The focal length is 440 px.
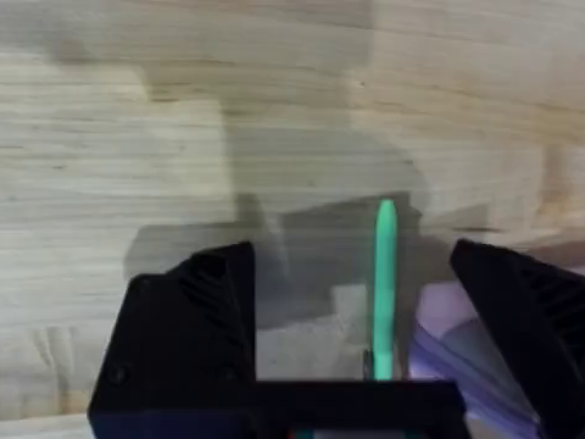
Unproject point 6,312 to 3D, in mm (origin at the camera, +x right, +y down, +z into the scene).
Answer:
(-124, 40, 182)

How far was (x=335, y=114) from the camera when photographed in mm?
206

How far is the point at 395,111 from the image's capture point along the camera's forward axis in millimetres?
215

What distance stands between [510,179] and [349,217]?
0.092 meters

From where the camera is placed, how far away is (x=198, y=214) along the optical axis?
197mm

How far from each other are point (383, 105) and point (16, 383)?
0.211 meters

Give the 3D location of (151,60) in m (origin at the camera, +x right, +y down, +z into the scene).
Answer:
(-0.057, -0.064, 0.176)

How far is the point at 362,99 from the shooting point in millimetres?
208

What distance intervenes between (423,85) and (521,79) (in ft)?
0.178

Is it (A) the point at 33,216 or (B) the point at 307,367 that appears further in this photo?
(B) the point at 307,367

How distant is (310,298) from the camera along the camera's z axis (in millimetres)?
225

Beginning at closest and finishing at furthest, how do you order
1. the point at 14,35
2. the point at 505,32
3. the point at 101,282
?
the point at 14,35
the point at 101,282
the point at 505,32

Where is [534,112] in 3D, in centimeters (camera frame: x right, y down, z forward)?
(12.3, -5.4, 23.9)

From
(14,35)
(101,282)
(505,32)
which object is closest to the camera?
(14,35)

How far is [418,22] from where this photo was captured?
20.8cm

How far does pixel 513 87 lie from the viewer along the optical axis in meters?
0.232

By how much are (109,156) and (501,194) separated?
198 mm

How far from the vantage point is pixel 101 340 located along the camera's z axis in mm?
198

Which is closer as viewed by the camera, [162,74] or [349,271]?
[162,74]

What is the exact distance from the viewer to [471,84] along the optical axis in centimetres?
22.4

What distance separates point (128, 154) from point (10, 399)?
0.125 m

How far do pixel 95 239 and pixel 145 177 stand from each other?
3.5 cm

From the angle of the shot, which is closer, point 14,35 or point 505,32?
point 14,35
